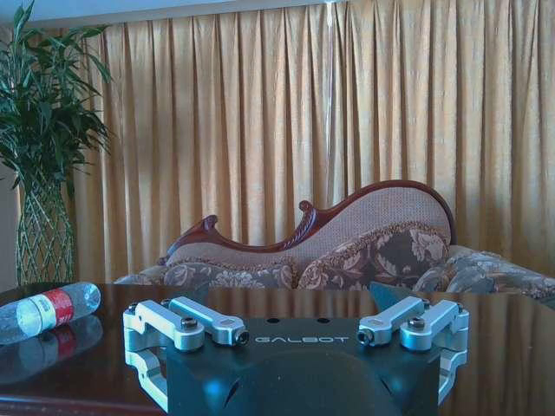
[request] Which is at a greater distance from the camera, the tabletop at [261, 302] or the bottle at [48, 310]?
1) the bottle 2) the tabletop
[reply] 2)
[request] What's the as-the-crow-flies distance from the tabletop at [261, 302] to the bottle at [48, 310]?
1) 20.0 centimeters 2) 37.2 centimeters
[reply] 2)
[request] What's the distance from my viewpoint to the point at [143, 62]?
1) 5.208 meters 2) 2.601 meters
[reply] 2)
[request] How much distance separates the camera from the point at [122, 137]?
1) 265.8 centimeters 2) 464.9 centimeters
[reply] 1)
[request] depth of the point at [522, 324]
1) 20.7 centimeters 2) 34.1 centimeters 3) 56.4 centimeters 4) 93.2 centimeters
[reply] 3)
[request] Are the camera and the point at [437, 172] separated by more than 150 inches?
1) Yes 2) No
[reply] 2)
